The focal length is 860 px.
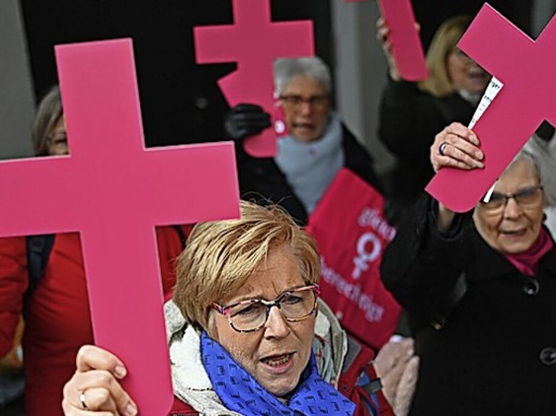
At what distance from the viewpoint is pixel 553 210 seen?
80.1 inches

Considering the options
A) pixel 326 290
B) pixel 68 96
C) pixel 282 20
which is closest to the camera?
pixel 68 96

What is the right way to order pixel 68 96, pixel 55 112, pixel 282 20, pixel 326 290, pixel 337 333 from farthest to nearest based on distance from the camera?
pixel 282 20, pixel 326 290, pixel 55 112, pixel 337 333, pixel 68 96

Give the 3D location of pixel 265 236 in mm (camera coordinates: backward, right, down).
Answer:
(-1434, -21, 47)

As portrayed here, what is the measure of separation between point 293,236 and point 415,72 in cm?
65

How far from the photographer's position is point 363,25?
14.2ft

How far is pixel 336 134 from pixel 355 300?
1.93 feet

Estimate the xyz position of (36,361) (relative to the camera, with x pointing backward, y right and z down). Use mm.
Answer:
(-1882, -528, 335)

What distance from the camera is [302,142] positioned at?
9.21 feet

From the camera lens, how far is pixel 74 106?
3.76ft

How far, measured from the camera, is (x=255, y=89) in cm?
210

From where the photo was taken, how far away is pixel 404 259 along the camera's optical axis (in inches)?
65.5

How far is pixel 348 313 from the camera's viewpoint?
2.54m

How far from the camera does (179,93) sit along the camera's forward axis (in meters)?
3.42

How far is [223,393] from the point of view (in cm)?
138

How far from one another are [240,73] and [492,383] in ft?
3.04

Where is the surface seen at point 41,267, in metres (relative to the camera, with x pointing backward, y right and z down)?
(-1.82, -0.50, 0.13)

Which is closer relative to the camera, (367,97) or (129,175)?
(129,175)

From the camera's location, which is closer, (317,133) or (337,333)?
(337,333)

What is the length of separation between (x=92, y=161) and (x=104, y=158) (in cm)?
2

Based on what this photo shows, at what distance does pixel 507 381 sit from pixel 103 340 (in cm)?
94

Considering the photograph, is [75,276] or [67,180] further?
[75,276]

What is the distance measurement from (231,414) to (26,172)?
0.51 meters
